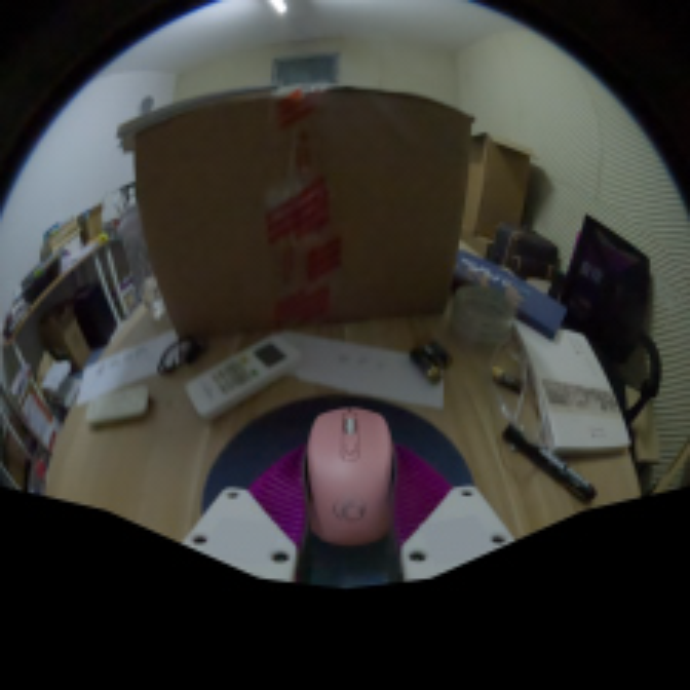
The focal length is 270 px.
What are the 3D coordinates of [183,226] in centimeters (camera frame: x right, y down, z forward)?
(-18.7, -13.6, 24.7)

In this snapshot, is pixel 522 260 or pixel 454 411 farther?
pixel 522 260

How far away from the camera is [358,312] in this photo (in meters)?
0.372

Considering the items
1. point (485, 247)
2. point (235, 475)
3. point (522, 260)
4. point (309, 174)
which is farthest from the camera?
point (485, 247)

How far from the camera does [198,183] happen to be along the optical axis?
0.721 feet

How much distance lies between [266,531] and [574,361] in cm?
42.5

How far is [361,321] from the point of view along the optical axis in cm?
38.1

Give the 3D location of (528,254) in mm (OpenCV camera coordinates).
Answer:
(1111, -549, 1291)

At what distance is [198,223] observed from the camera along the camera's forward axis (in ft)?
0.818

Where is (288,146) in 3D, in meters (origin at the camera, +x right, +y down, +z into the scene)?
(-0.059, -0.204, 0.217)

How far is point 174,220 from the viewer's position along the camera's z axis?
239 millimetres

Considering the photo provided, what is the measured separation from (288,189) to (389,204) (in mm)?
116

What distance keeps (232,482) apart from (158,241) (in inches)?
11.04

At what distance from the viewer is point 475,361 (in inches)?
12.50

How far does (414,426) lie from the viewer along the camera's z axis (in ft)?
0.792

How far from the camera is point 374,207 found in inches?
10.99

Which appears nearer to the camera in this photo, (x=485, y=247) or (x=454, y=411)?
(x=454, y=411)

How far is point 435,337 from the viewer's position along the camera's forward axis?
0.357 metres

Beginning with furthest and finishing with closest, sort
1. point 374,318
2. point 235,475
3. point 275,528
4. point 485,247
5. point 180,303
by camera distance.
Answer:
point 485,247 → point 374,318 → point 180,303 → point 235,475 → point 275,528

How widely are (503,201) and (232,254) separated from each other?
1986mm

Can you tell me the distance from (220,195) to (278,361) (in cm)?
19.8

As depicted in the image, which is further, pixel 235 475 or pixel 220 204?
pixel 220 204

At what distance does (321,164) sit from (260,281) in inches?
6.20
